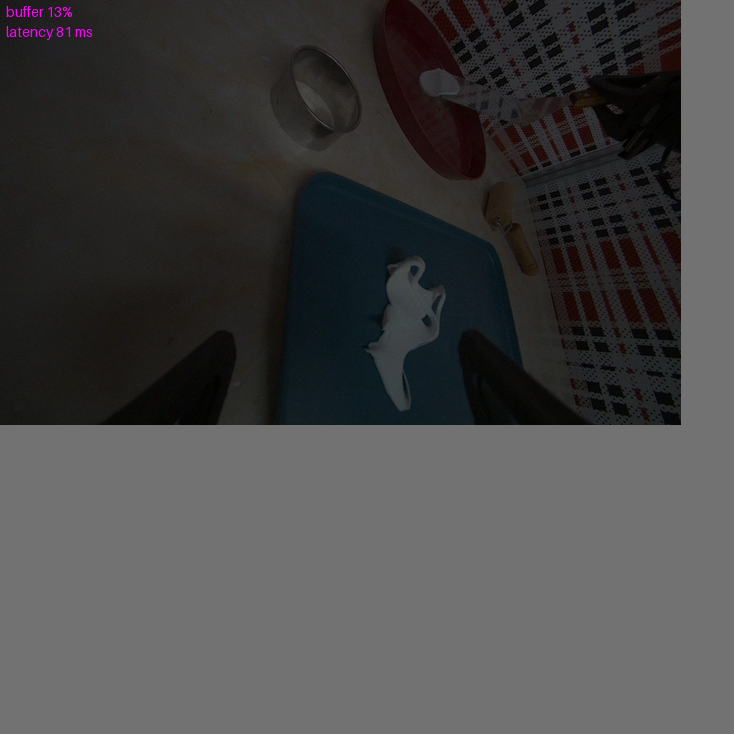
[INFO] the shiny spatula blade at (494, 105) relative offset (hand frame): 23.8 centimetres right, then 5.6 centimetres up, then 34.6 centimetres forward
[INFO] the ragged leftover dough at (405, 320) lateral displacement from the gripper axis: 5.3 centimetres right
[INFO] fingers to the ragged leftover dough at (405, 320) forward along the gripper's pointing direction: 8.2 centimetres
